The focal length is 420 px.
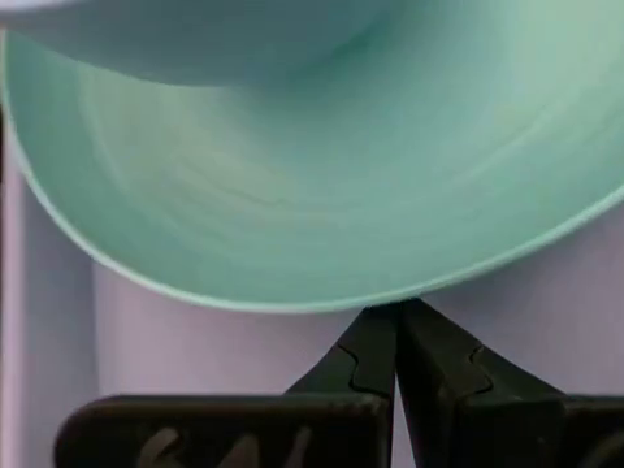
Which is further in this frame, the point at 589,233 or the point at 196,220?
the point at 196,220

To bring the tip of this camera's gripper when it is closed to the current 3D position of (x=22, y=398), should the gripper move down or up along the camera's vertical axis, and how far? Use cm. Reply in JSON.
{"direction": "down", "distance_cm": 3.4}

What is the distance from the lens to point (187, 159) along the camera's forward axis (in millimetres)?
154

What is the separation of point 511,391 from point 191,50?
9.8 cm

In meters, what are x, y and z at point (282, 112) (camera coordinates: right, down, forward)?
(-0.010, -0.043, 0.150)

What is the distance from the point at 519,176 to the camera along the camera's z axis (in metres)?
0.11

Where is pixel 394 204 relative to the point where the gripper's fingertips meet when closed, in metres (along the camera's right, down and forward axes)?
(0.004, -0.028, 0.016)

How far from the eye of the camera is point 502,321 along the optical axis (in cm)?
11.3

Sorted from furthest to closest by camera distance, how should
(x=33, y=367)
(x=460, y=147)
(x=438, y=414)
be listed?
1. (x=33, y=367)
2. (x=460, y=147)
3. (x=438, y=414)

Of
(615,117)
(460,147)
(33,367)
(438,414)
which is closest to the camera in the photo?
(438,414)

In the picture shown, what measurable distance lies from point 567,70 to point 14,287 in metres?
0.19

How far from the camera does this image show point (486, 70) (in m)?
0.12

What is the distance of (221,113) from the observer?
0.513ft

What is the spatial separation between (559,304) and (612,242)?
0.86 inches

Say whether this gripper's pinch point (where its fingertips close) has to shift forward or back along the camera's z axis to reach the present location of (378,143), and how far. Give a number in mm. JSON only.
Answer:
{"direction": "forward", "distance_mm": 26}

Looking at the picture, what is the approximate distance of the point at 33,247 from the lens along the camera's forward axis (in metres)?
0.16

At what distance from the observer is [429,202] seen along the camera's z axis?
0.389 ft

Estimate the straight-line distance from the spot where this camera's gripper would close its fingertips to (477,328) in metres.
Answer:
0.03

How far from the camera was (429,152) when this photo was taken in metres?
0.13

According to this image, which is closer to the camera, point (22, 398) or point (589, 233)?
point (589, 233)

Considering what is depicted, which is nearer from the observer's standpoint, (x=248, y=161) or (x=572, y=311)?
(x=572, y=311)

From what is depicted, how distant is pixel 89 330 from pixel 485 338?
0.14m

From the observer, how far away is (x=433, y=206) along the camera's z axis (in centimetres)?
11.7

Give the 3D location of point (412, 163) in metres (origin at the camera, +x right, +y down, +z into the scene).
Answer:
(0.031, -0.022, 0.127)

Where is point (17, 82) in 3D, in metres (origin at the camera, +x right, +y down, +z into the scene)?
(-0.101, -0.052, 0.155)

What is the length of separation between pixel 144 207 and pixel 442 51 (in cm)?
10.9

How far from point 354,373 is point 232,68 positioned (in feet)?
0.29
